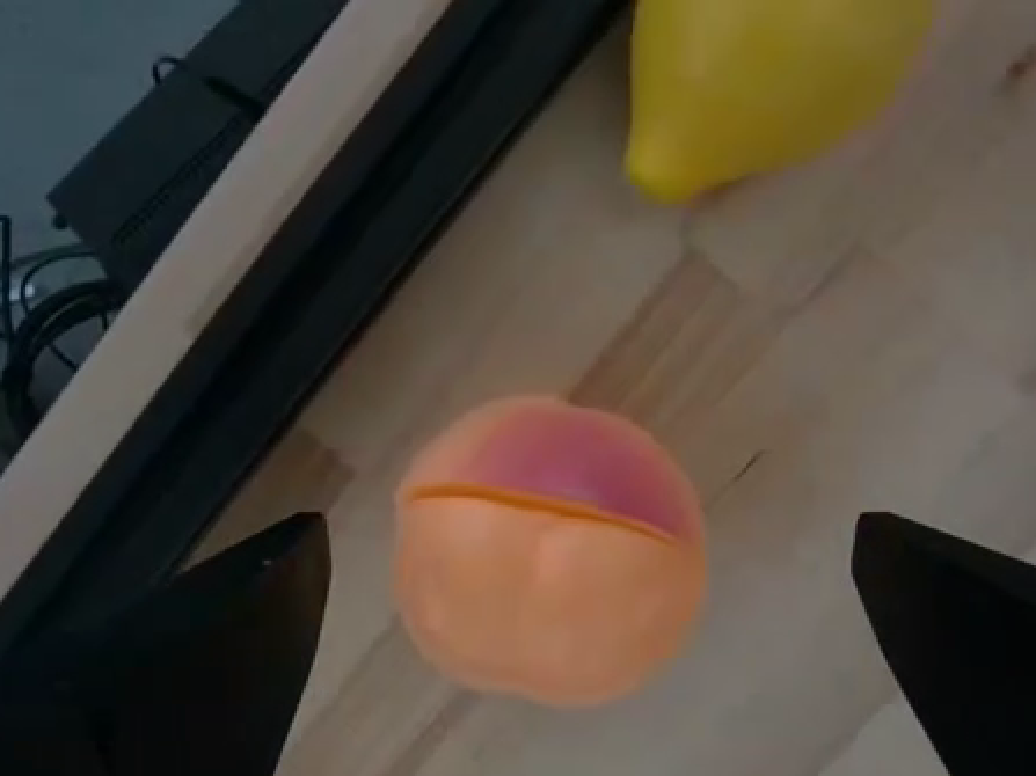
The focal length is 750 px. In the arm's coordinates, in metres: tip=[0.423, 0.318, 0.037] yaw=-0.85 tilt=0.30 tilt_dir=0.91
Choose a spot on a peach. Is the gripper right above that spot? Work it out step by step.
Peach: at (548, 545)
Where the gripper would land: (598, 555)
Error right in the image ≈ -0.007 m
Error up in the image ≈ 0.001 m
Image right, in the arm's axes = (cos(yaw), sin(yaw)) = (cos(-0.85), sin(-0.85)) = (0.660, -0.751)
Image up, in the arm's axes = (-sin(yaw), cos(yaw)) = (0.751, 0.660)
Move = error right × image right + error up × image up = -0.007 × (0.660, -0.751) + 0.001 × (0.751, 0.660) = (-0.004, 0.006) m
New position = tip + move = (0.423, 0.318) + (-0.004, 0.006) = (0.419, 0.324) m
Length of the move = √((-0.004)² + 0.006²) = 0.007 m
Lined up (within 0.02 m)? 0.007 < 0.02, so yes
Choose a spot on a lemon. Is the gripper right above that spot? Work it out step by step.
Lemon: at (768, 82)
Where the gripper would land: (598, 555)
Error right in the image ≈ 0.027 m
Error up in the image ≈ 0.071 m
Image right, in the arm's axes = (cos(yaw), sin(yaw)) = (cos(-0.85), sin(-0.85)) = (0.660, -0.751)
Image up, in the arm's axes = (-sin(yaw), cos(yaw)) = (0.751, 0.660)
Move = error right × image right + error up × image up = 0.027 × (0.660, -0.751) + 0.071 × (0.751, 0.660) = (0.071, 0.027) m
New position = tip + move = (0.423, 0.318) + (0.071, 0.027) = (0.494, 0.345) m
Length of the move = √(0.071² + 0.027²) = 0.076 m
Lined up (within 0.02 m)? 0.076 ≥ 0.02, so no
